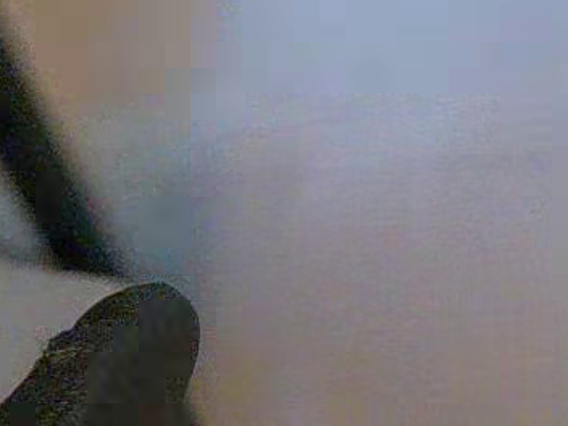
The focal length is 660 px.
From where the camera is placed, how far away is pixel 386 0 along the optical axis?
0.861 ft

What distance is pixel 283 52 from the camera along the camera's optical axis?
0.281 metres

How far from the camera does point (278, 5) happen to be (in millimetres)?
268

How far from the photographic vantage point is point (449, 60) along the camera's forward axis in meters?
0.275

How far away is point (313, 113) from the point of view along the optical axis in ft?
0.982

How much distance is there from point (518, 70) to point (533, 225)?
0.296 ft

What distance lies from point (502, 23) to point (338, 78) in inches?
2.77

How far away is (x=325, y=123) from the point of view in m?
0.302

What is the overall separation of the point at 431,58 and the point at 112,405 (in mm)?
235

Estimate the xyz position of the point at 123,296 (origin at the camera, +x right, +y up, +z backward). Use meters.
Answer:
(-0.023, -0.012, -0.097)

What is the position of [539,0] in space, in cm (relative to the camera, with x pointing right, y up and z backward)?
(9.9, 8.2, -25.4)

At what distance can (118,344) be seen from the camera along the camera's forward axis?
0.080 m

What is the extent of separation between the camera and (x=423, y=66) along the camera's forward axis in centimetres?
27.8

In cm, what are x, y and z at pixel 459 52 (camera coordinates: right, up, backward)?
(7.2, 6.6, -27.2)

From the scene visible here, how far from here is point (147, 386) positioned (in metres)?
0.083
